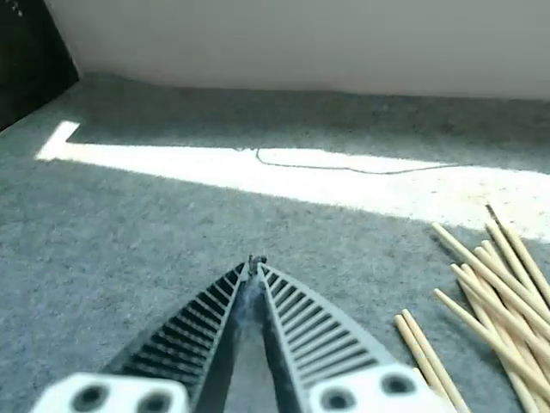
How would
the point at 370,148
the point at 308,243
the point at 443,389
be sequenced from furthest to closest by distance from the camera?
1. the point at 370,148
2. the point at 308,243
3. the point at 443,389

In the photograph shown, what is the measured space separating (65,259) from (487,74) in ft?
1.442

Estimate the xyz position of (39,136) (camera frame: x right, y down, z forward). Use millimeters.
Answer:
(-271, -81, 448)

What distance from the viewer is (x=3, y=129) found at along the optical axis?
0.518 metres

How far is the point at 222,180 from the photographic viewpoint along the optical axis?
35.4cm

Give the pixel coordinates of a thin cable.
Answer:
[345,169]

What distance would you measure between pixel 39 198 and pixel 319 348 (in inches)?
13.87

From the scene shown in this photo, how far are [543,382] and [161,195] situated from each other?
0.297 metres

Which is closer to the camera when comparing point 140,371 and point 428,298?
point 140,371

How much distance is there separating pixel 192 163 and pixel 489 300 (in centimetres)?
27.4

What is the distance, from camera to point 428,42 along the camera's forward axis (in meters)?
0.408

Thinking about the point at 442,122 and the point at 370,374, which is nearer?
the point at 370,374

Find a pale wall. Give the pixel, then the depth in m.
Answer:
(300, 42), 0.448 m

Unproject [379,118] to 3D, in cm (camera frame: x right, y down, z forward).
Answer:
(11.2, -9.4, 41.5)

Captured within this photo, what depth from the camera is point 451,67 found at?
1.372 ft

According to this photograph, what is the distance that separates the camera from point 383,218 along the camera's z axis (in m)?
0.296

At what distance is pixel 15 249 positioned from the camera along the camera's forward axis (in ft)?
1.012

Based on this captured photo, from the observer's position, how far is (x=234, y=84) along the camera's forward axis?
50.4cm

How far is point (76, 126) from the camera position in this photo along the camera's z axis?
458 mm
